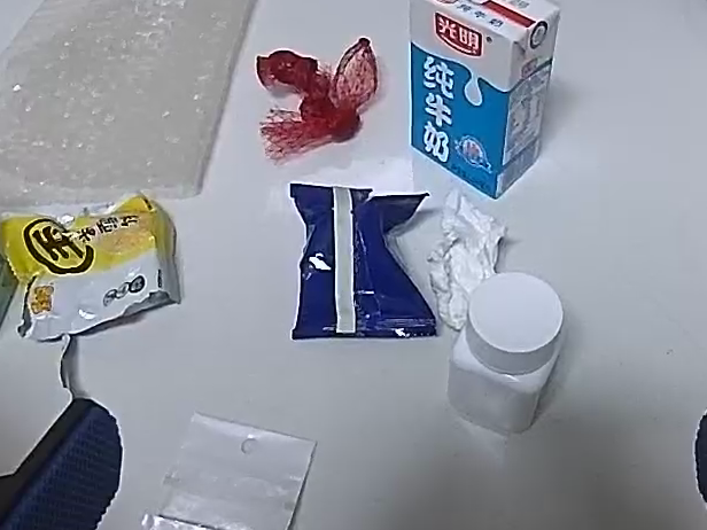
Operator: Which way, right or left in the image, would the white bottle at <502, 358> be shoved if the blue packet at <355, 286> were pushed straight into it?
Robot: Right.
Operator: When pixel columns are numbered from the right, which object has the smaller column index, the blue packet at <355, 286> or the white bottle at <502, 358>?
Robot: The white bottle.
